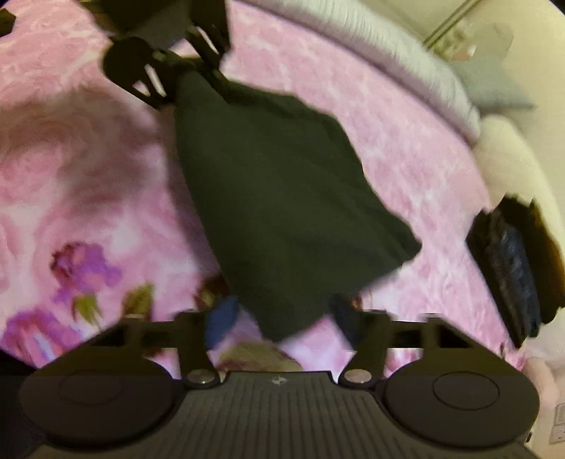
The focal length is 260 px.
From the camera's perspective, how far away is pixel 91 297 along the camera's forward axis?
6.03 inches

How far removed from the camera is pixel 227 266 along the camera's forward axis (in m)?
0.18

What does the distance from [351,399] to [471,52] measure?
2.00m

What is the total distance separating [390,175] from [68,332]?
0.47m

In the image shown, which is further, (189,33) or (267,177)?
(267,177)

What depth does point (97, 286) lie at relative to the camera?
158 millimetres

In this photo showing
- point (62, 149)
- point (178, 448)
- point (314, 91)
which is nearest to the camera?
point (178, 448)

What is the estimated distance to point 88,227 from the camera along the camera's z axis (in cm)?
17.0

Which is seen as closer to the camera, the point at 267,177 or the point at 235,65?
the point at 267,177

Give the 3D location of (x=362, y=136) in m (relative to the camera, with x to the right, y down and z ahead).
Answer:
(0.142, -0.188, 0.436)

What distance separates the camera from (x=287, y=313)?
172mm

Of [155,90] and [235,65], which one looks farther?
[235,65]

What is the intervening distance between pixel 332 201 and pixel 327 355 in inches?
5.63

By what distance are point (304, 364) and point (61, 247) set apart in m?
0.22

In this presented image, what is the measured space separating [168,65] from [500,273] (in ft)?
2.23

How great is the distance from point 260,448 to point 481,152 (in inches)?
49.16

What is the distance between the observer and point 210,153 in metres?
0.18

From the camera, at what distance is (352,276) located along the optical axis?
225 millimetres

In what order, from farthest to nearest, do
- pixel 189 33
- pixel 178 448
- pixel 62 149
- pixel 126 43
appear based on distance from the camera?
pixel 62 149 → pixel 189 33 → pixel 126 43 → pixel 178 448

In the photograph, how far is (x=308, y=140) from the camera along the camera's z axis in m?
0.28

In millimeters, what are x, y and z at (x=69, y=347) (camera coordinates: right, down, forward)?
(-148, 73, 130)

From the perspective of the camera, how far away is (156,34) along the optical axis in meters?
0.13

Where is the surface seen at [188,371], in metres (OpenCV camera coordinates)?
(-0.024, 0.033, 0.059)
